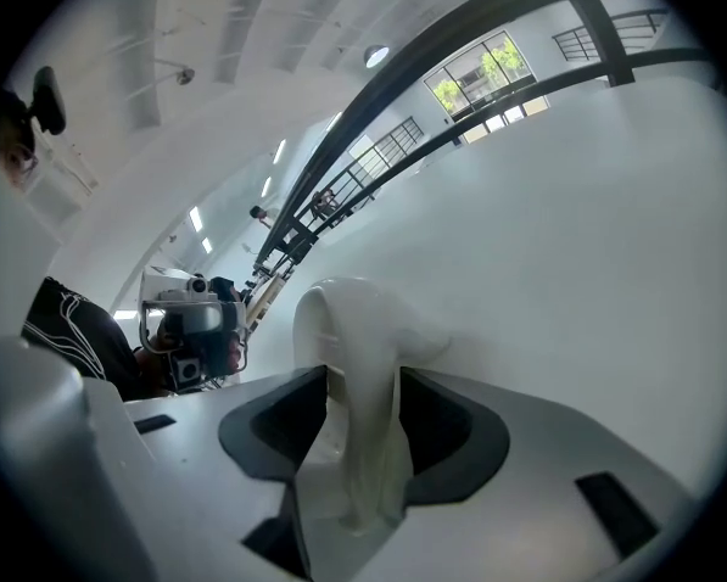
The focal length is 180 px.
Query: For this image, determine the depth of the point at 363,144. Tell me briefly.
Result: Roughly 4.68 m.
Query: I want to know how far the point at 367,123 is from the camera. Tell me briefly.
Result: Close to 0.48 m.
Query: what depth is the point at 230,312 at
Answer in a sentence.
Result: The depth is 0.15 m.
Query: Which sits in front relative to the camera, the point at 344,126 or the point at 275,239? Answer in a sentence.
Result: I'd say the point at 344,126.
Query: Is the point at 205,269 further back in the scene than the point at 242,141?
Result: Yes.
